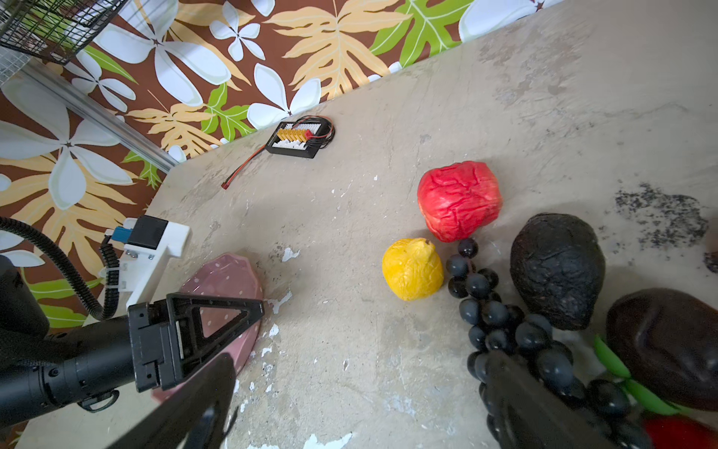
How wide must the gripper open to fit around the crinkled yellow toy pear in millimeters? 53
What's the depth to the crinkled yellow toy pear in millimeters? 223
